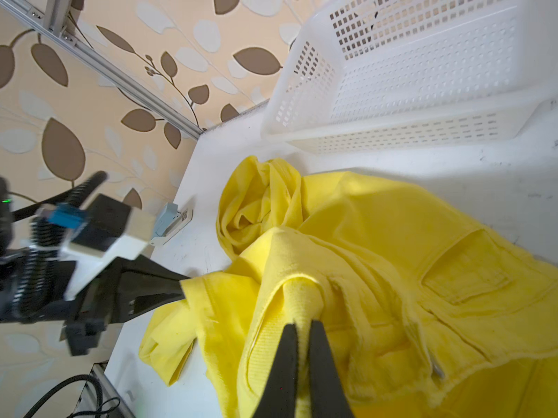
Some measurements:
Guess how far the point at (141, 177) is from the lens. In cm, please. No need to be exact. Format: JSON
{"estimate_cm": 86}
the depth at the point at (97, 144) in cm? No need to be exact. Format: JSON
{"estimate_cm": 77}
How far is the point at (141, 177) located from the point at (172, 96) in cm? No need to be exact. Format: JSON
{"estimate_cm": 28}
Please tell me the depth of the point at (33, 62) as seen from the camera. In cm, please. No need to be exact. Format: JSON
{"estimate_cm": 66}
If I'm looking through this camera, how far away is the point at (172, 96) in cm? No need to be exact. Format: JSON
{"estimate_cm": 78}
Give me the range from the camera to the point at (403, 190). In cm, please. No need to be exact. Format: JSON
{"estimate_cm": 26}
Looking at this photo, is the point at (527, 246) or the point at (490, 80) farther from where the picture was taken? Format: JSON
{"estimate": "point at (490, 80)"}
